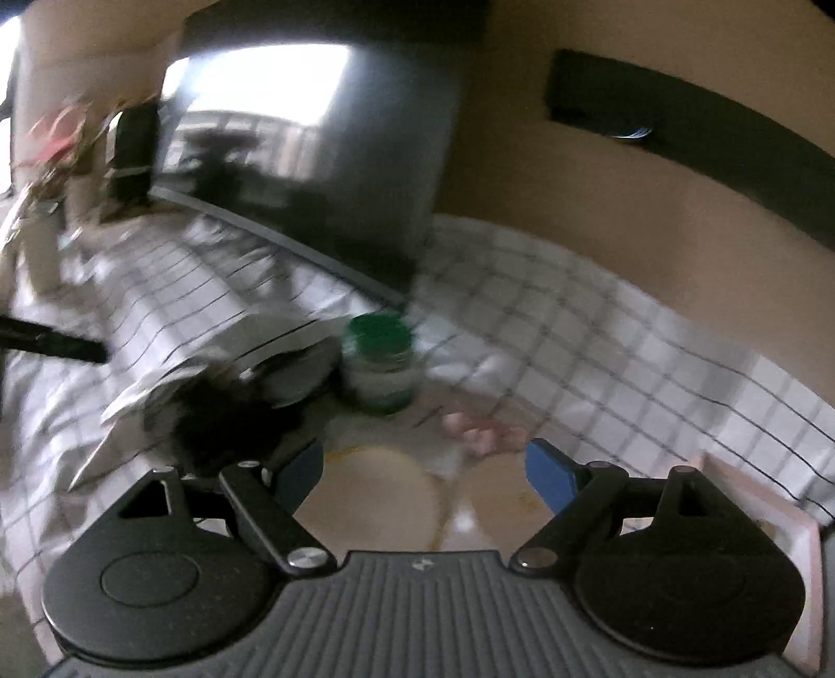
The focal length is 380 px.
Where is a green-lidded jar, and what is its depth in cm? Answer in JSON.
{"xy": [381, 375], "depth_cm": 32.8}
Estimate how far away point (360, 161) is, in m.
0.332
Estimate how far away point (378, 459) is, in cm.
27.7
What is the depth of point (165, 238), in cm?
50.5
